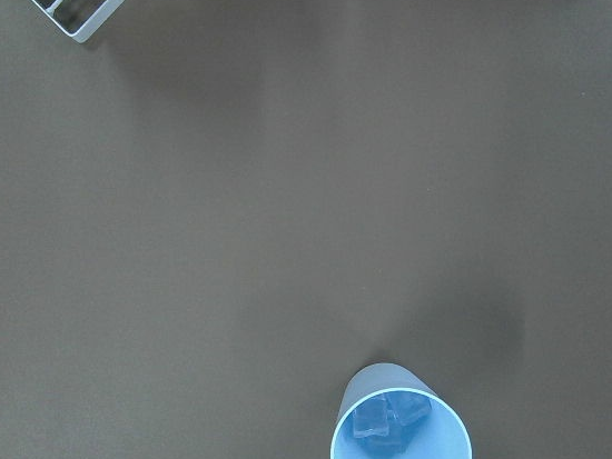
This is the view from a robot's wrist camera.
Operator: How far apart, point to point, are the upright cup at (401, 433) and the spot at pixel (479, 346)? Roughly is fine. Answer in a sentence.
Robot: The actual distance between the upright cup at (401, 433) and the spot at pixel (479, 346) is close to 8 cm.
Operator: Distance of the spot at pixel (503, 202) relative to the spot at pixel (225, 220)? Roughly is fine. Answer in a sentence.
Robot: The vector from the spot at pixel (225, 220) to the spot at pixel (503, 202) has a length of 19 cm.
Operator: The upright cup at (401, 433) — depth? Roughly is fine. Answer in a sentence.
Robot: From where the picture was taken, the upright cup at (401, 433) is about 35 cm away.
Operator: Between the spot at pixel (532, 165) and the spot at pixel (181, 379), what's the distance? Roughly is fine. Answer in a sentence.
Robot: distance from the spot at pixel (532, 165) to the spot at pixel (181, 379) is roughly 29 cm
